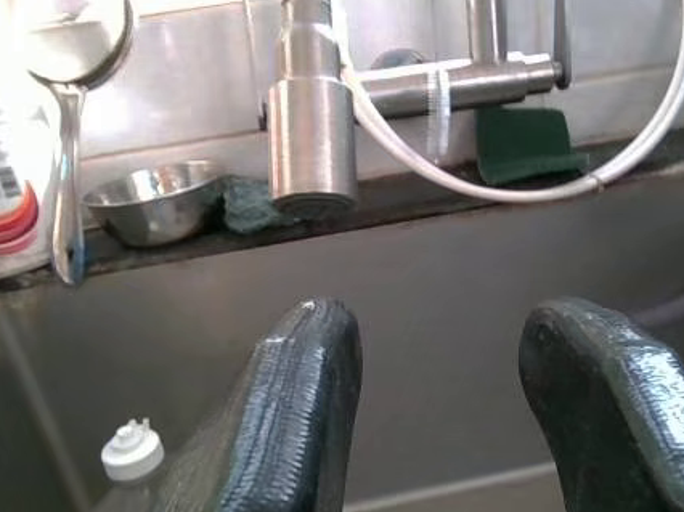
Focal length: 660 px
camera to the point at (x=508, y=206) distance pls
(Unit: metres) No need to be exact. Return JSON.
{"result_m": 0.39}
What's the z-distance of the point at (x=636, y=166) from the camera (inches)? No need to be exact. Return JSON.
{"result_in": 16}
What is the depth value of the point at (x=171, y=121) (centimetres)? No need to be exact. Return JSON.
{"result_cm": 43}
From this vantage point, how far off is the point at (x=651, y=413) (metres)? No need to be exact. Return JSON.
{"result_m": 0.06}
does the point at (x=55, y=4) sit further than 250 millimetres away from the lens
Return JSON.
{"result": true}
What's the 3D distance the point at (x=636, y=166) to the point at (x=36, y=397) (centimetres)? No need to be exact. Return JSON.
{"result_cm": 41}
